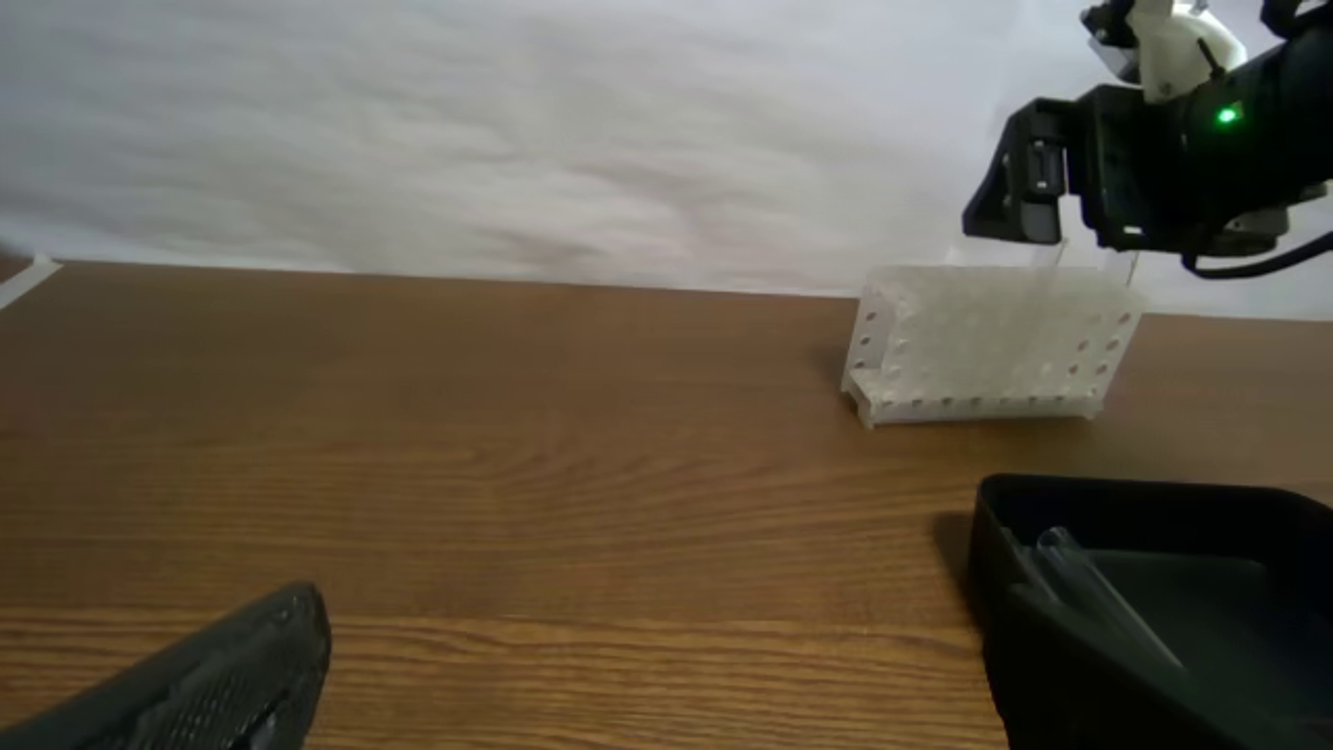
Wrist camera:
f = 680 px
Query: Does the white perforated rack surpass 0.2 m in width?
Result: No
